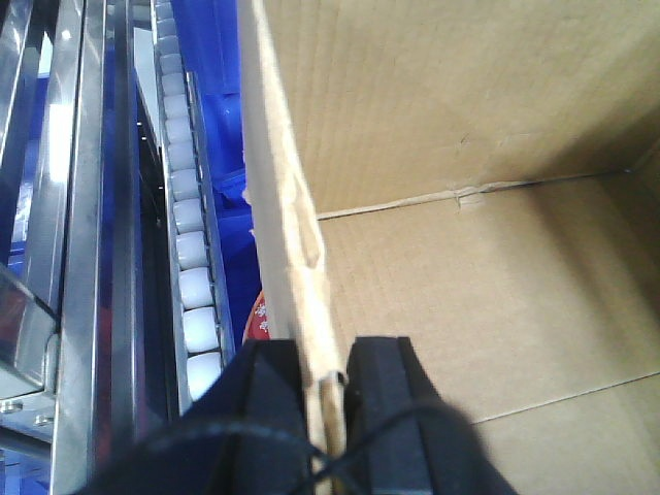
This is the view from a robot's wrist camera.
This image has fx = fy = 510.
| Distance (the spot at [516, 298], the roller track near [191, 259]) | 25.5 centimeters. |
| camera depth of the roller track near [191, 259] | 43.0 centimeters. |
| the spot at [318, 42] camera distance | 22.5 centimeters. |
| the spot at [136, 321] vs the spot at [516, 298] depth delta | 5.8 centimeters. |
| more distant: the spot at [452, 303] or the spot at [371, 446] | The spot at [452, 303]. |
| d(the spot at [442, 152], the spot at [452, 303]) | 9.7 centimeters. |
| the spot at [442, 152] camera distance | 32.6 centimeters. |
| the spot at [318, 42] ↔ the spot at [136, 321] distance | 26.5 centimeters. |
